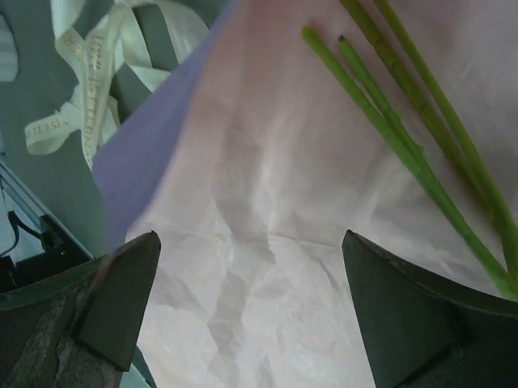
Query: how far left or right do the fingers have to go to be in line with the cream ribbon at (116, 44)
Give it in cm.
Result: left 11.2
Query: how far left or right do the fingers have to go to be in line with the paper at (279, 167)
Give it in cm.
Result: right 1.6
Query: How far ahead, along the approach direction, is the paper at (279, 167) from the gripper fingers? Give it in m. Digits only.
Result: 0.053
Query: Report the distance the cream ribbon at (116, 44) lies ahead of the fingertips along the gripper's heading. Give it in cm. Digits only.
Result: 18.0
